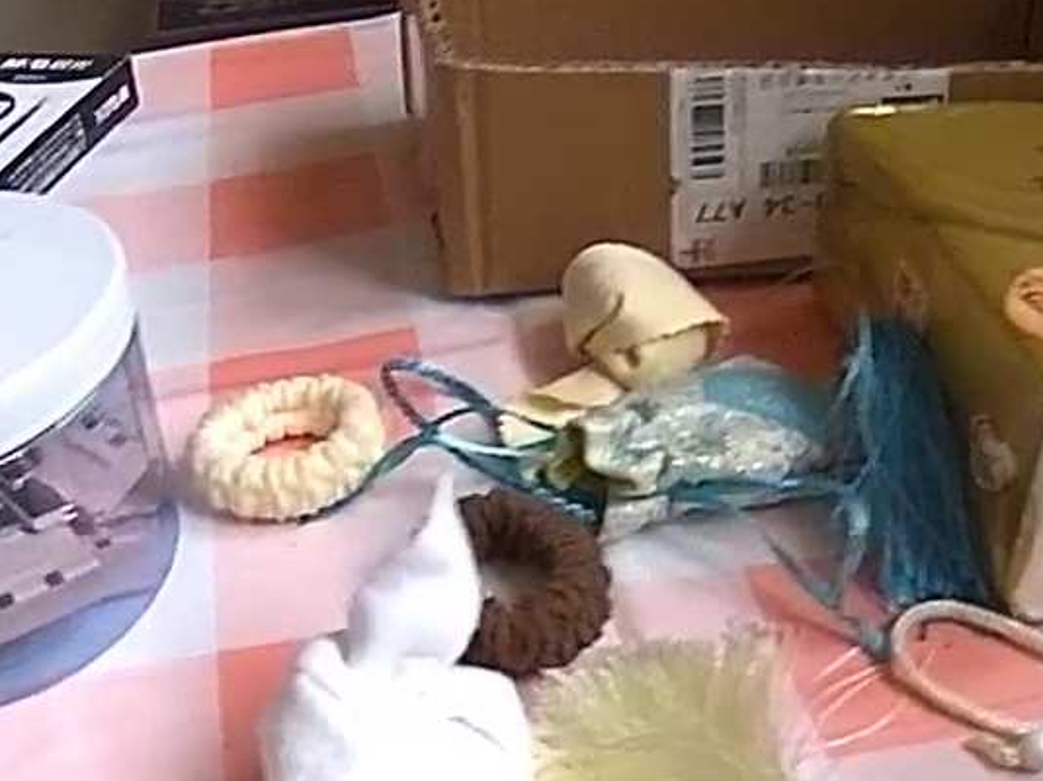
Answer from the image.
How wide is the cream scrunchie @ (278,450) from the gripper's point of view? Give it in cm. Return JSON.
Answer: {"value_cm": 4.6}
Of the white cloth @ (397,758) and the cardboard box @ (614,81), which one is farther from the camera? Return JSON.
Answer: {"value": "cardboard box"}
